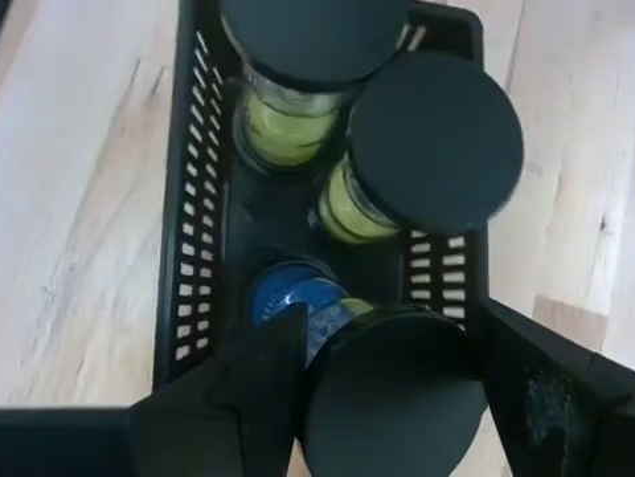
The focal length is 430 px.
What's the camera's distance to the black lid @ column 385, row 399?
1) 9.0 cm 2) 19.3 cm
1)
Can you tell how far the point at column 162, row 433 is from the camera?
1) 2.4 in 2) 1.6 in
2)
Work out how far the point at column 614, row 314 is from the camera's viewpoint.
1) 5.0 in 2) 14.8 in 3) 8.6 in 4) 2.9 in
3)
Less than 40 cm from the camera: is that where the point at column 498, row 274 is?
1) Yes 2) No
1)
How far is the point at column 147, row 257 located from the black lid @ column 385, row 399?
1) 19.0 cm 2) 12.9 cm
2)
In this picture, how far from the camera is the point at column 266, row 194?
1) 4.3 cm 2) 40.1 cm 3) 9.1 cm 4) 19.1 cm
4)
